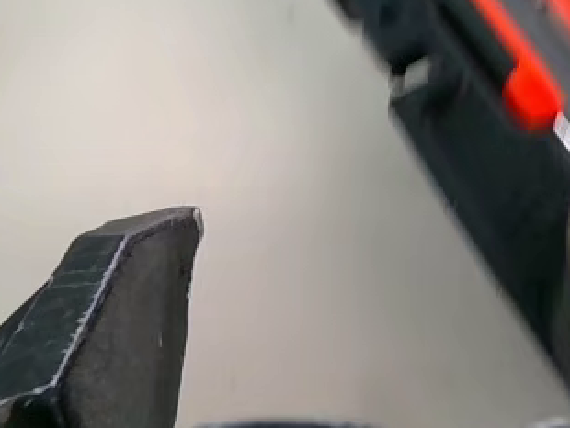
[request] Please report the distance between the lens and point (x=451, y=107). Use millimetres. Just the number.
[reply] 141
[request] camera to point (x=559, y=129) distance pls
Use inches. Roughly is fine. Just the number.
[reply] 5
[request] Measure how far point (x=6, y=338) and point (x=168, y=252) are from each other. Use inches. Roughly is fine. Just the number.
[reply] 1
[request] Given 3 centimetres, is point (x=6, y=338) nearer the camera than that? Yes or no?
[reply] no
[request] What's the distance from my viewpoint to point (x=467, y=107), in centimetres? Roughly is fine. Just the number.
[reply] 14
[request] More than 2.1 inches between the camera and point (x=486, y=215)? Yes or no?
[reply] yes
